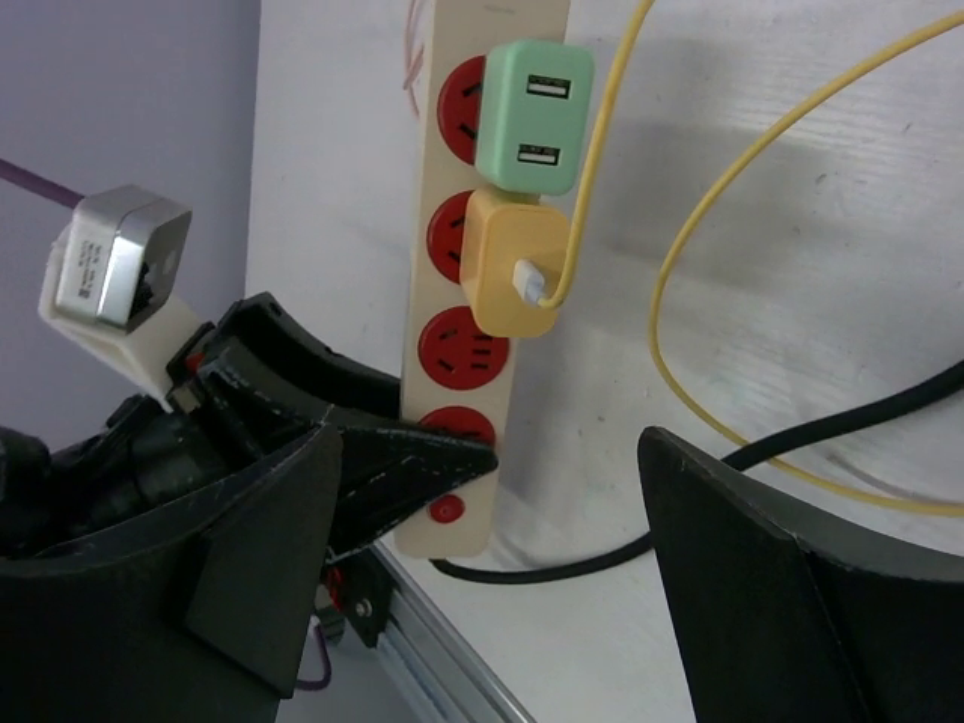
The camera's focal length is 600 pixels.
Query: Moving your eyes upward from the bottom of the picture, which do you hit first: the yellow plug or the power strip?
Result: the power strip
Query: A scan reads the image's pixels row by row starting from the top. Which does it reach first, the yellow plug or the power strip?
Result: the yellow plug
